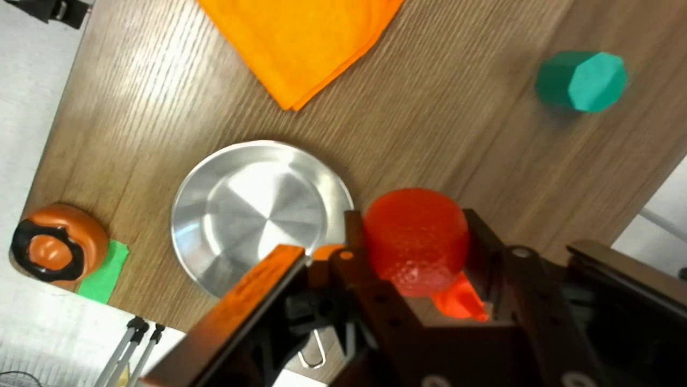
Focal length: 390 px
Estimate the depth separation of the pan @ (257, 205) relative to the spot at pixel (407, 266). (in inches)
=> 6.9
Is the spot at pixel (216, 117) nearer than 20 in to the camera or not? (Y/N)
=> Y.
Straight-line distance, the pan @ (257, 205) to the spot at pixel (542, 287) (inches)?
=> 9.5
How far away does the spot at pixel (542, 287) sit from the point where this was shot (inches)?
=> 4.0
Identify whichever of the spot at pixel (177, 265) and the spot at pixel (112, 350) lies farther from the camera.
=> spot at pixel (112, 350)
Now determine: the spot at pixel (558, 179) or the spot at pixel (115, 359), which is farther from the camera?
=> spot at pixel (115, 359)
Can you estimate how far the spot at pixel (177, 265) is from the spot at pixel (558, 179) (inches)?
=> 13.0
